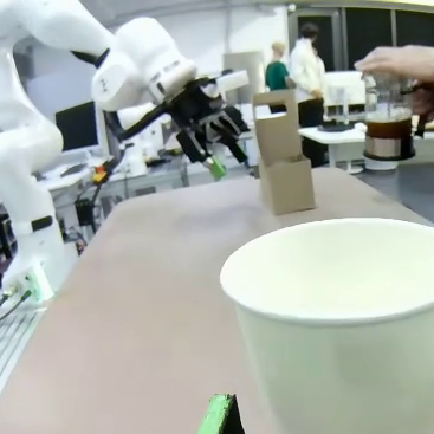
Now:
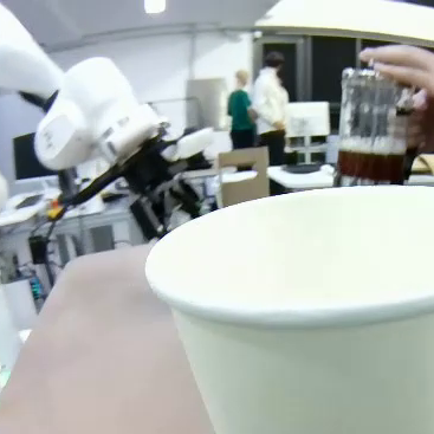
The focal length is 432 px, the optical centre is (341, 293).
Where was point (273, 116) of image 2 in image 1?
[311, 85]
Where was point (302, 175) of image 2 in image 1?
[336, 133]
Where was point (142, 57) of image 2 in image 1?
[178, 33]
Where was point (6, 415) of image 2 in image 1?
[62, 302]
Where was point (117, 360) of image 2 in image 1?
[163, 259]
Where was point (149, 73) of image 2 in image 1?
[186, 49]
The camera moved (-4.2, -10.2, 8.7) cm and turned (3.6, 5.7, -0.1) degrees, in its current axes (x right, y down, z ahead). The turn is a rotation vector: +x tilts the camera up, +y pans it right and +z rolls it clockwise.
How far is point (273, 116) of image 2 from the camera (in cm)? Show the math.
In image 1: (311, 85)
Lens distortion: too large to triangulate
Estimated depth: about 407.0 cm
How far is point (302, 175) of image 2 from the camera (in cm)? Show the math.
In image 1: (336, 133)
Lens distortion: too large to triangulate
Estimated depth: about 187.6 cm
